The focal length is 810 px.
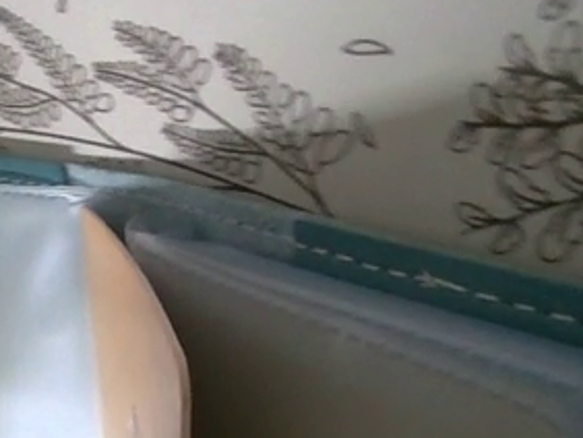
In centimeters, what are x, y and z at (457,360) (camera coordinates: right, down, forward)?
(1.5, 1.3, 7.4)

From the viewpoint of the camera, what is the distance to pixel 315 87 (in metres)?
0.088

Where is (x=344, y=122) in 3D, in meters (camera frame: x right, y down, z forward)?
(0.005, -0.010, 0.087)

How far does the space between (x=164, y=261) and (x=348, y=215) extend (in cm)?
2.3

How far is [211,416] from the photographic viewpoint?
95 mm

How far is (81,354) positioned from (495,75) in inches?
2.91

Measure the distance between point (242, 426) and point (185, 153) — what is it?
3.4 centimetres

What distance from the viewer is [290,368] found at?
0.283 feet

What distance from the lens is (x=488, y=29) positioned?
0.076m

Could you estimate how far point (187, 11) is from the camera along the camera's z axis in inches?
3.70

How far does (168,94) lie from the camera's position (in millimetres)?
99

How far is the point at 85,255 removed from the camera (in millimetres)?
113

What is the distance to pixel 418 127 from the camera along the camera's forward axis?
0.270 feet

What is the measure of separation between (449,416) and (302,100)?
0.036 meters

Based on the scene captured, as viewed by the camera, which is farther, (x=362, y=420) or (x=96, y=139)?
(x=96, y=139)

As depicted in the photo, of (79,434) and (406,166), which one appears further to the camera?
(79,434)

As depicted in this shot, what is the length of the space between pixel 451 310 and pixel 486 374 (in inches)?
0.44

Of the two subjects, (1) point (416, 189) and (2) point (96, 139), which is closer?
(1) point (416, 189)

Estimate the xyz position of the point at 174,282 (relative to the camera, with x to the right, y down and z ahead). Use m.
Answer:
(-0.014, 0.007, 0.095)

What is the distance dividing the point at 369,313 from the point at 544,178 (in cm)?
2.0

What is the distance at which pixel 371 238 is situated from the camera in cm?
8.7
